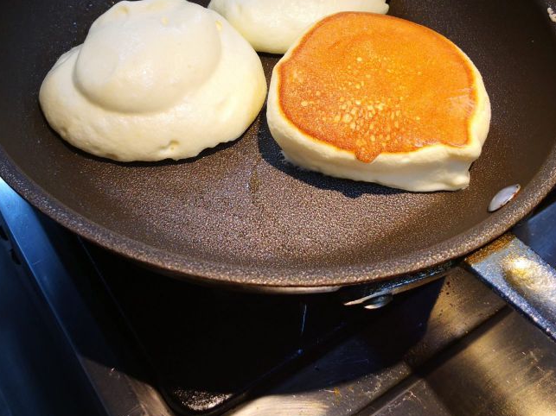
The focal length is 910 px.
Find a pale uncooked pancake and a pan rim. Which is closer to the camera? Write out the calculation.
Pale uncooked pancake: at (154, 82), depth: about 45.3 cm
Pan rim: at (263, 270), depth: about 36.9 cm
Comparison: 36.9 < 45.3
Closer: pan rim
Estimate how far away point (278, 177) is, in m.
0.47
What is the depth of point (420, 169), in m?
0.44
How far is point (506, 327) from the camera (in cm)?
44.2
